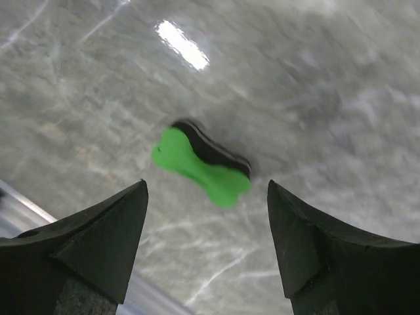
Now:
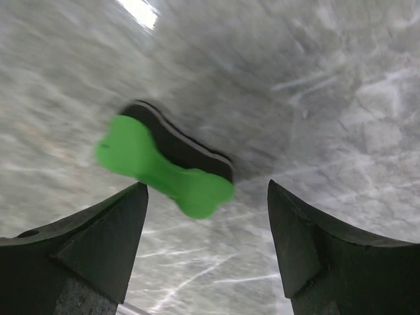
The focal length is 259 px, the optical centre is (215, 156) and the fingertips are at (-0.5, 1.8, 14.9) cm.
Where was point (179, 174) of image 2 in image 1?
[211, 173]
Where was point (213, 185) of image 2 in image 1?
[235, 183]
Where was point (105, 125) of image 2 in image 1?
[159, 136]
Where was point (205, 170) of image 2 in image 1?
[229, 170]
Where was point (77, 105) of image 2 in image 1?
[141, 123]
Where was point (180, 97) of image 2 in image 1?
[211, 116]
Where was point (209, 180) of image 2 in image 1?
[233, 179]
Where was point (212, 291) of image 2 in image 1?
[240, 285]
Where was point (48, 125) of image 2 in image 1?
[121, 138]
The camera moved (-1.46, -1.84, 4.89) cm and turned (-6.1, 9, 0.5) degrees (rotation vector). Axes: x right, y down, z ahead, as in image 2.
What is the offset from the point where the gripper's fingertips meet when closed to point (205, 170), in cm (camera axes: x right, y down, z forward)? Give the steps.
In image 1: (229, 170)
Lens distortion: small
With the camera's turn undone = (229, 170) rotated by (6.1, -9, -0.5) degrees = (188, 142)
Disparity in y = 142 - 170 = -28 px
Pixels from centre = 142 - 156 = -14 px
Depth = (focal length × move down - pixels from centre × move ahead) / disparity = (259 × (-1.84) - (-14) × 4.89) / (-28) = (-476.56 - (-68.46)) / (-28) = -408.1 / (-28) = 14.6 cm
Right of the camera = (x - centre x) × depth / focal length = (205 - 215) × 14.6 / 259 = -0.6 cm
Down from the camera = (y - centre y) × depth / focal length = (170 - 156) × 14.6 / 259 = 0.8 cm
From the fingertips = (right, down, depth) - fingertips = (-0.6, 0.8, 14.6) - (-0.5, 1.8, 14.9) = (-0.1, -1.0, -0.3) cm
Between the fingers? maybe
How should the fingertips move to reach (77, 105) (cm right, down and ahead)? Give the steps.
In image 1: (141, 123)
Lens distortion: small, but the point shifts too little to triangulate reliably
Estimated depth ≈ 13.6 cm
Right of the camera = (x - centre x) × depth / focal length = (77 - 215) × 13.6 / 259 = -7.2 cm
Down from the camera = (y - centre y) × depth / focal length = (105 - 156) × 13.6 / 259 = -2.7 cm
From the fingertips = (right, down, depth) - fingertips = (-7.2, -2.7, 13.6) - (-0.5, 1.8, 14.9) = (-6.7, -4.5, -1.3) cm
Between the fingers? no
